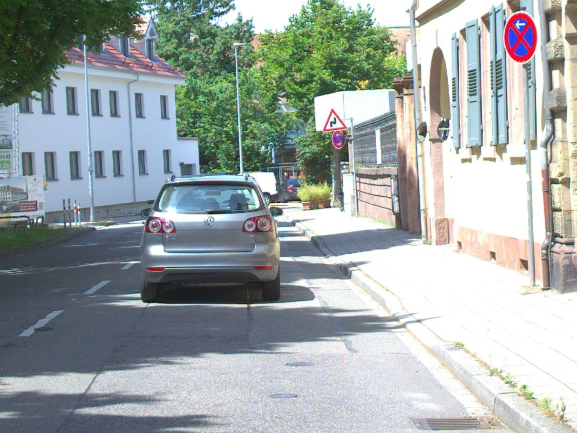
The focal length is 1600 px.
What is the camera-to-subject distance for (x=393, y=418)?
10656 mm

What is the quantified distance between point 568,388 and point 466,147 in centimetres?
1985

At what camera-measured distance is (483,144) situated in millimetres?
24570

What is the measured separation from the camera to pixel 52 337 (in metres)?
15.9

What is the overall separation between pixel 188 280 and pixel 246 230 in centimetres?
89

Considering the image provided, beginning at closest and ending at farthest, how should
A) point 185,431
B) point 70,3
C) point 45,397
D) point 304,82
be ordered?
1. point 185,431
2. point 45,397
3. point 70,3
4. point 304,82

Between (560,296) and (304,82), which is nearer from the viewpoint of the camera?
(560,296)

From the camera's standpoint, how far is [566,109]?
57.9ft

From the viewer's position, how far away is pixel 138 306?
19644mm

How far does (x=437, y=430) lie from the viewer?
33.4 feet

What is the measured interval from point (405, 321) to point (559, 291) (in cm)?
179

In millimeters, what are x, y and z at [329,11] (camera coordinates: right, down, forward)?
(1919, -9540, 74711)

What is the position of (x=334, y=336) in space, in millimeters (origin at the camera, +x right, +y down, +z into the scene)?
(454, 1188, 15908)

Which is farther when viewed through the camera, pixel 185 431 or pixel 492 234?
pixel 492 234

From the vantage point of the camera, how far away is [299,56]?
239ft

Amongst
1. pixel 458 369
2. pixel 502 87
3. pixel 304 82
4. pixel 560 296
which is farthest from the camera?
pixel 304 82

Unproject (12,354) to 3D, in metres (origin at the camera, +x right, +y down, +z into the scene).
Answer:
(-2.48, 1.23, 14.34)

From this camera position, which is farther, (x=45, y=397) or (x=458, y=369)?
(x=458, y=369)

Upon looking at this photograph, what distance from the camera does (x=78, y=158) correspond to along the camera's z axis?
2749 inches

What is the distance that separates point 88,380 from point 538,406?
4064mm

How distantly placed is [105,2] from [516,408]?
38347 mm

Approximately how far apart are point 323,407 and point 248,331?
548cm

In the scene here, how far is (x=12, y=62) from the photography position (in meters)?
46.7
